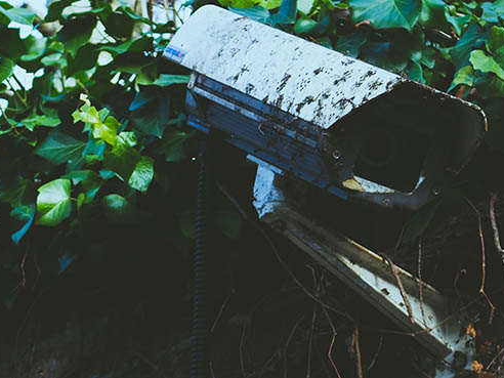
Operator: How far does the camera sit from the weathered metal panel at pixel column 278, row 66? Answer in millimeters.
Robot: ~1270 millimeters
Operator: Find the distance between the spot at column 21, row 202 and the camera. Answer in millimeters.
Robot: ~1657 millimeters
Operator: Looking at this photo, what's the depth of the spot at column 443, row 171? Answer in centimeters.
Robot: ~128.6 centimeters
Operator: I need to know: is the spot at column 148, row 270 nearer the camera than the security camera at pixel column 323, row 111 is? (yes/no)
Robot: No
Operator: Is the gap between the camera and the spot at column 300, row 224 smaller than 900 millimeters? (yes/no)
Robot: No
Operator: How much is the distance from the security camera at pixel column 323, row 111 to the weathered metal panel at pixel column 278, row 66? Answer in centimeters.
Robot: ~9.2 centimeters
